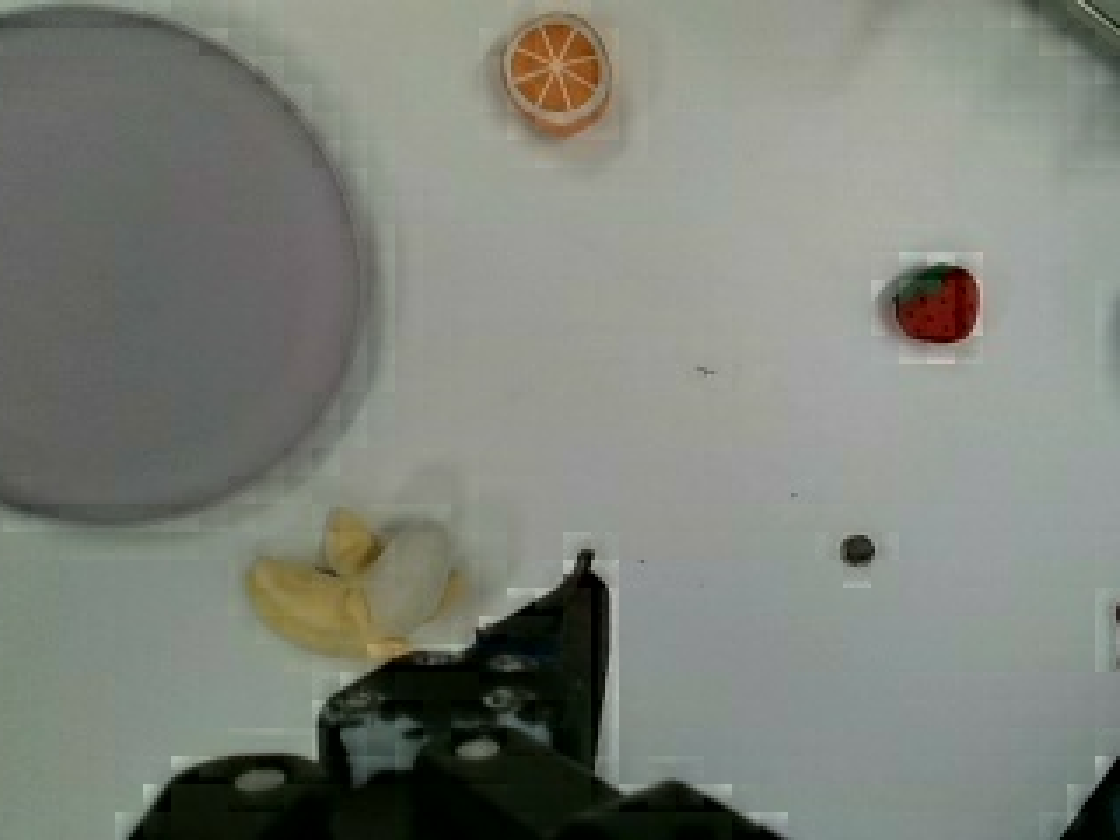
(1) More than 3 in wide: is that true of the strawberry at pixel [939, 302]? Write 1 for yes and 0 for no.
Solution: 0
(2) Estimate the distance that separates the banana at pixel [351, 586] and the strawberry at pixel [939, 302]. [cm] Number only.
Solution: 30.3
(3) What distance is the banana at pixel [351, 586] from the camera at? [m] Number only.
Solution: 0.495
